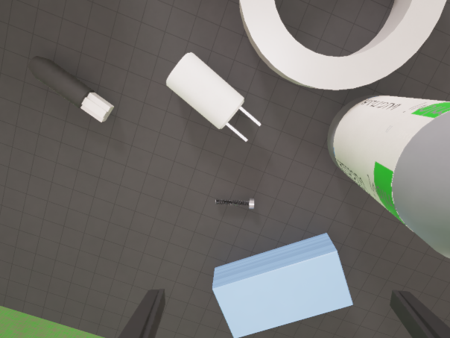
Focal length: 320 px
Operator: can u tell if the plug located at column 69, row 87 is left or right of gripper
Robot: left
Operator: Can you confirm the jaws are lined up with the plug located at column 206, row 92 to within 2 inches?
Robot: No.
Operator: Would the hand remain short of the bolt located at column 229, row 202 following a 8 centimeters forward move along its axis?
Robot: Yes.
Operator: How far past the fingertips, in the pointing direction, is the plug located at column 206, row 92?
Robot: Around 10 centimeters forward.
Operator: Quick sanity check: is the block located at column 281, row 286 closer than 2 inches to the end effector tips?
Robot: No.
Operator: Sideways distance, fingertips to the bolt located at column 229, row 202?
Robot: Close to 2 centimeters left.
